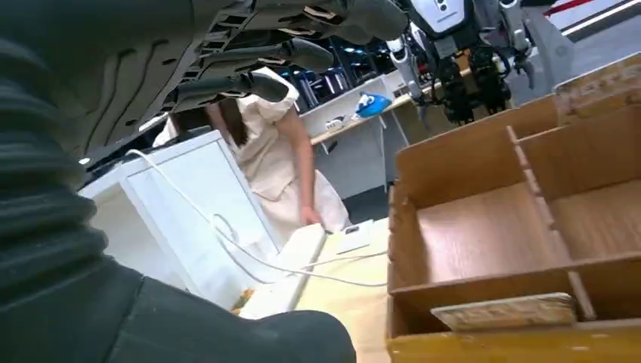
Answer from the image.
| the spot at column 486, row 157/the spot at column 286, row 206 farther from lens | The spot at column 286, row 206 |
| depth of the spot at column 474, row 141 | 26.5cm |
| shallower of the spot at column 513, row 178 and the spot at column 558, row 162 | The spot at column 558, row 162 |
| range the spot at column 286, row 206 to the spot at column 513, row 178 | 65.5cm |
